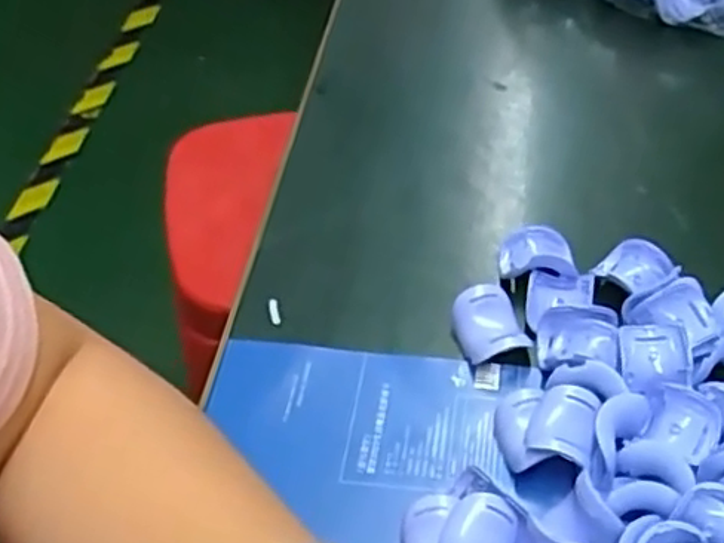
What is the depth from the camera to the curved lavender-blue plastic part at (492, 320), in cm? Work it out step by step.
Edges: (484, 283), (484, 366)
True size across the line of sight: about 3.9 cm
Size in pixels = 366 - 283 = 83 px
Focal length: about 860 px
Distance = focal length * true size / size in pixels = 860 * 3.9 / 83 = 40.4 cm
